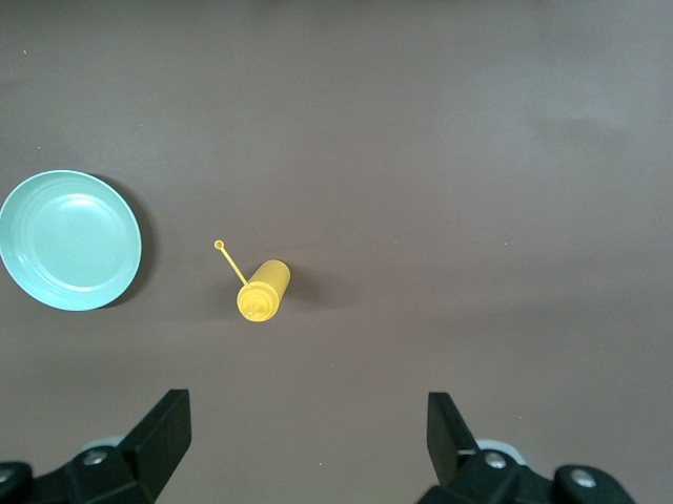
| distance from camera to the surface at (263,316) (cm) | 45.5 |
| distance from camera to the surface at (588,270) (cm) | 60.5 |
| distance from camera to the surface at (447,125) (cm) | 56.8 |
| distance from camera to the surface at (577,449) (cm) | 65.2 |
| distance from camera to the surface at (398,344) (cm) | 62.0 |
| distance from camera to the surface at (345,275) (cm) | 60.1 |
